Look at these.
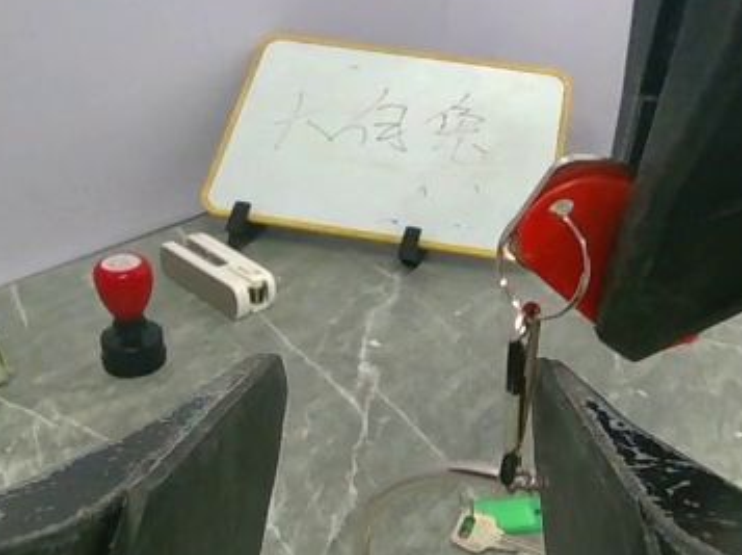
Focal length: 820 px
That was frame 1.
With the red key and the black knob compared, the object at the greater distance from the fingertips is the black knob.
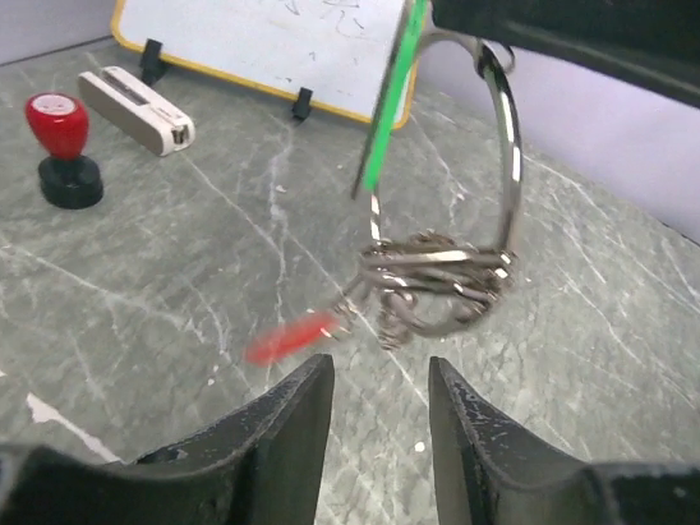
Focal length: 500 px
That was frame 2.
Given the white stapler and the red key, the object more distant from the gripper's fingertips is the white stapler.
